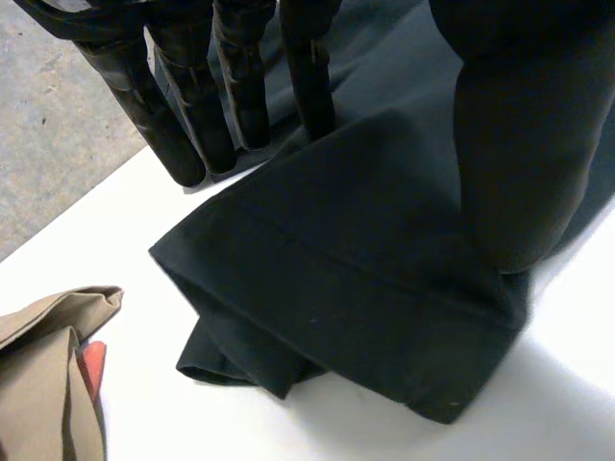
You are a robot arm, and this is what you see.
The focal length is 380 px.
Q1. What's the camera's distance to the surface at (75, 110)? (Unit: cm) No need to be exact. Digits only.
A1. 50

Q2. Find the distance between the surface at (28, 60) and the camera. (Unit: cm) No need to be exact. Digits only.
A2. 45

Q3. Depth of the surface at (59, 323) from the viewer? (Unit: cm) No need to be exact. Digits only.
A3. 23

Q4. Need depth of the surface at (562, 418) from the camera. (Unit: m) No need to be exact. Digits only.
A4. 0.11

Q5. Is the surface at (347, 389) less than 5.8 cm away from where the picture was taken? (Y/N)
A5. N.

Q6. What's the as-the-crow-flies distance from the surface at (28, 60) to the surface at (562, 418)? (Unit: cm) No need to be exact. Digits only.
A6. 60

